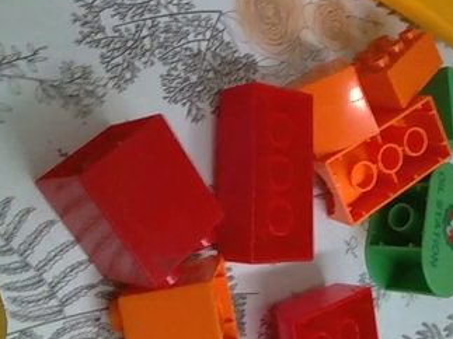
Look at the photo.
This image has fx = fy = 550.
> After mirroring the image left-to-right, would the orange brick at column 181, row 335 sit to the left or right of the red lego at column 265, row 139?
Right
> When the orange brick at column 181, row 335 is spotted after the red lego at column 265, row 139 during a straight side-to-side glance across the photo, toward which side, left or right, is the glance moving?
Left
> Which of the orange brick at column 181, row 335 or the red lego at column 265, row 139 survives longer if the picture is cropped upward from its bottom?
The red lego
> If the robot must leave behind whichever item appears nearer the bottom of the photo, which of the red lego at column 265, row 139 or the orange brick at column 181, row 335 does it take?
The red lego
